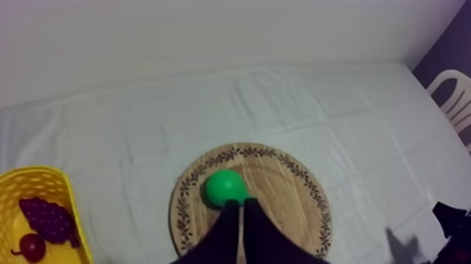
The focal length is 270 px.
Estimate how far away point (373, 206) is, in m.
0.559
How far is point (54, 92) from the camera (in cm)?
55.4
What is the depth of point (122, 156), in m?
0.522
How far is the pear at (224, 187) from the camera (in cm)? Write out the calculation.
Real size ~ 7.1 cm
Endpoints: (205, 189), (245, 185)
Apparent size = sqrt((245 - 205)**2 + (189 - 185)**2) = 40 px
Depth = focal length * real size / apparent size = 270 * 7.1 / 40 = 47.9 cm
